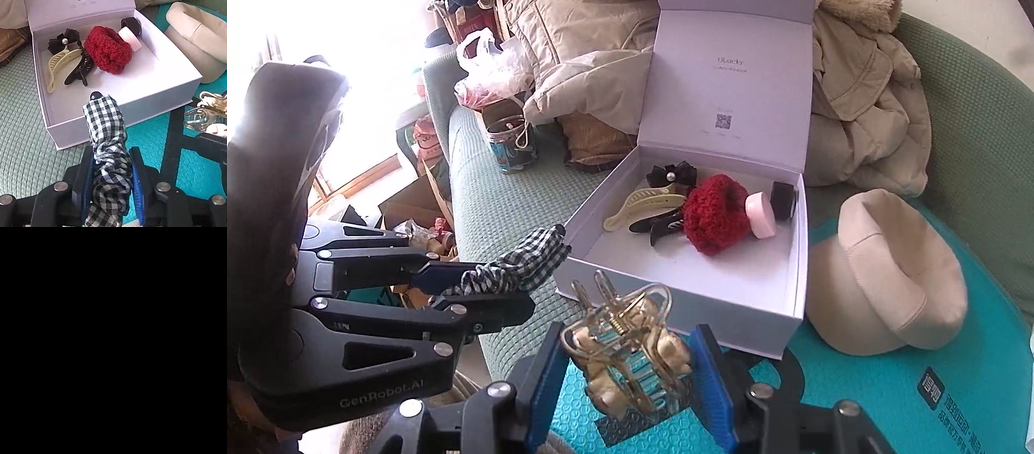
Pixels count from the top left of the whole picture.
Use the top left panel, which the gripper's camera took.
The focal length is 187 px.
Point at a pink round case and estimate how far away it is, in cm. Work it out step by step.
Location: (130, 38)
Edge pixels: (121, 29), (139, 49)
Span in the image = sqrt((139 - 121)^2 + (49 - 29)^2) = 27 px
Real span ≈ 5.0 cm
Distance = focal length * real span / span in the image = 187 * 5.0 / 27 = 34.6 cm
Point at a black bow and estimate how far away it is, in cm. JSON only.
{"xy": [62, 40], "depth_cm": 32.9}
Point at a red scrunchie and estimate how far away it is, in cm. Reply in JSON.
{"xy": [109, 52], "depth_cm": 29.1}
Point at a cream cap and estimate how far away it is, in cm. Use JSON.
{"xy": [204, 43], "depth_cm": 28.9}
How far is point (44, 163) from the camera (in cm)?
23.5
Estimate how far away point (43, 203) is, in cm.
6.6
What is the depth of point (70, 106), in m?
0.285
